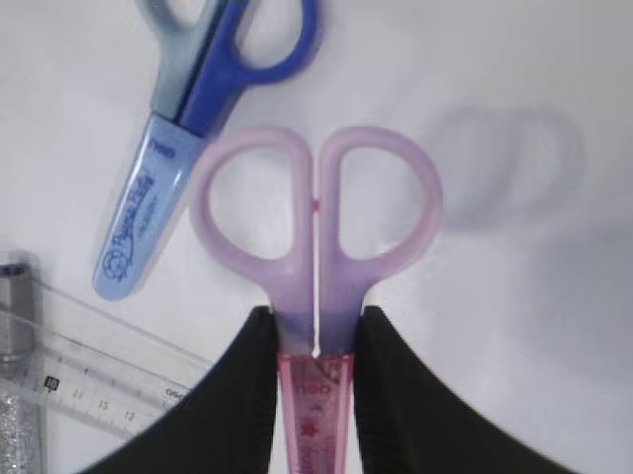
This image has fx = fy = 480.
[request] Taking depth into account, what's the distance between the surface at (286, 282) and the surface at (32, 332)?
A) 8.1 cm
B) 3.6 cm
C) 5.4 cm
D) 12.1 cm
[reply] D
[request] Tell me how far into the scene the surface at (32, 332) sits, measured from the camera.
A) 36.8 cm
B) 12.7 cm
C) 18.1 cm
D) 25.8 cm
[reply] C
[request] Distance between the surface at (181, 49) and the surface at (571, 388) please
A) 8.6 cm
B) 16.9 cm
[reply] B
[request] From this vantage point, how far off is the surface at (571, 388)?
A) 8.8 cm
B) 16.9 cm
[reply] B
